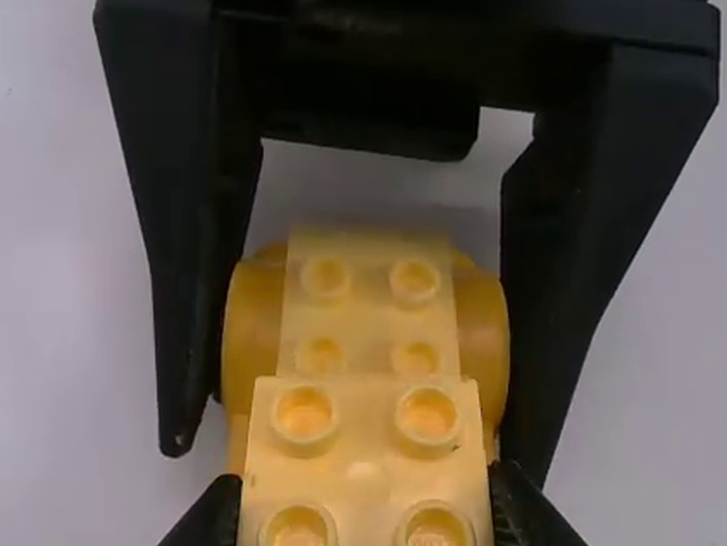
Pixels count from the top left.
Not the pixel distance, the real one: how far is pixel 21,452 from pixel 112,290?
Measured point to point, pixel 21,452 and pixel 112,290 are 43 millimetres apart.
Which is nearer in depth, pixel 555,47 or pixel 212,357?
Of the two, pixel 555,47 and pixel 212,357, the one nearest the camera is pixel 555,47.
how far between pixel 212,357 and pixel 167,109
A straight line from pixel 212,357 to pixel 167,109 would be 48 millimetres long.
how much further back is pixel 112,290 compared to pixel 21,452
Seen from the camera, pixel 112,290 lies further off than pixel 21,452 by about 24 millimetres.
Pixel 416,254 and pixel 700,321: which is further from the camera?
Measured from the camera, the farther of pixel 416,254 and pixel 700,321 is pixel 700,321.
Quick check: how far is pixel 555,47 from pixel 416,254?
Measured point to point, pixel 555,47 and pixel 416,254 are 43 millimetres apart.
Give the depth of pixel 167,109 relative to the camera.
Pixel 167,109 appears at a camera distance of 107 millimetres.
